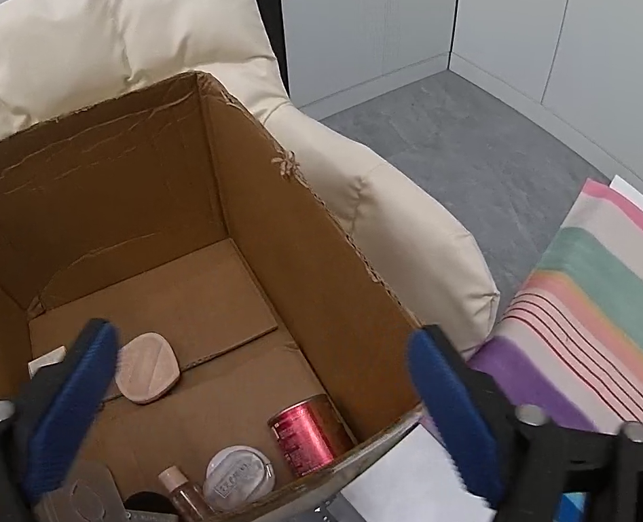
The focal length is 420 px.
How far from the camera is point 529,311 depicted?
1.233 ft

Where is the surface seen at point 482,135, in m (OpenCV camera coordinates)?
(0.538, -0.392, 1.258)

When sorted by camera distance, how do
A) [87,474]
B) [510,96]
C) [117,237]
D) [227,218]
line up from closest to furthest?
[87,474]
[117,237]
[227,218]
[510,96]

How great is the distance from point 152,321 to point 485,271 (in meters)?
0.325

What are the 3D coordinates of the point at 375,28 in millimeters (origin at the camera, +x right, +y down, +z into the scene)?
(189, -714, 1156)

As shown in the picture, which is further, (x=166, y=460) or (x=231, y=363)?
(x=231, y=363)

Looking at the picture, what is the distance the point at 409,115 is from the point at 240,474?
125.8 cm

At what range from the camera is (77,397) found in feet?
0.256

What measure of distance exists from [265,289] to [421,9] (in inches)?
48.85

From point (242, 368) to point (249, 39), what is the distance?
14.46 inches

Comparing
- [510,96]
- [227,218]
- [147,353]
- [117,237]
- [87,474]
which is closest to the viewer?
[87,474]

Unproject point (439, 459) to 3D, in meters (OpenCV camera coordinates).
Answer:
(0.099, 0.161, 0.302)

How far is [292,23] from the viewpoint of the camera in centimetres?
98.1

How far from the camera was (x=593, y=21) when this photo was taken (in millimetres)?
897

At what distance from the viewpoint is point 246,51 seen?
0.446 metres

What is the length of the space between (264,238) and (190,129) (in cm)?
11.9

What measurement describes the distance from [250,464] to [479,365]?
0.211 m

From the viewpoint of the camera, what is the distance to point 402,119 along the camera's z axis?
1304 millimetres

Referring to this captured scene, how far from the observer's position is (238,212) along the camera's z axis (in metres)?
0.386

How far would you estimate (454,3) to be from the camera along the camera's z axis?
128.1 cm

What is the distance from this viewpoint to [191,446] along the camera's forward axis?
1.099ft

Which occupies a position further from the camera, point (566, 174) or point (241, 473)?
point (566, 174)
